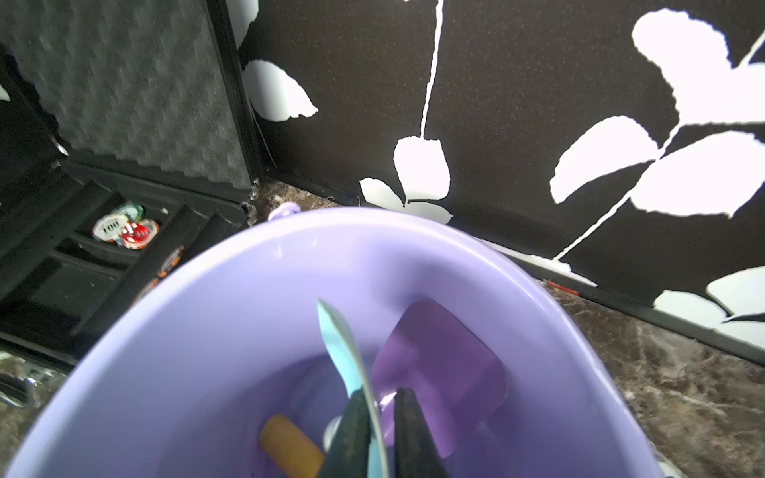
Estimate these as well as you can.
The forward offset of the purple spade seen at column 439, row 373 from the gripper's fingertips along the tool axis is 5.0 centimeters.
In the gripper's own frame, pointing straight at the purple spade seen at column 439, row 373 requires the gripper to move down.
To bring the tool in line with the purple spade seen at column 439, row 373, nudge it right.
